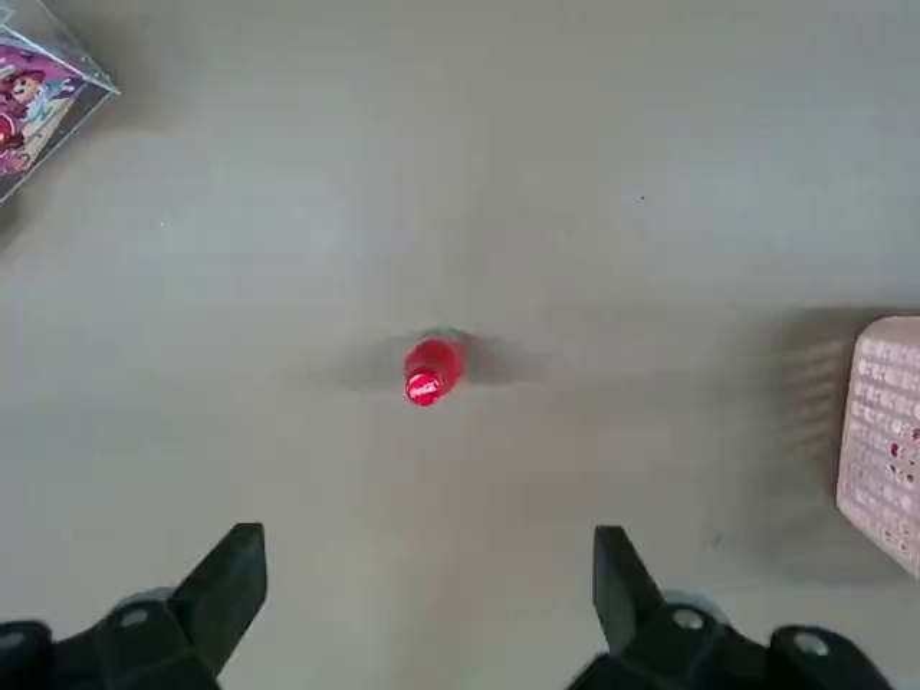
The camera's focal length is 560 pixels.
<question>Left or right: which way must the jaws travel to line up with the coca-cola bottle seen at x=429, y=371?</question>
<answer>Left</answer>
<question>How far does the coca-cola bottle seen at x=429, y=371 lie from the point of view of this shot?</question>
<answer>0.447 m</answer>
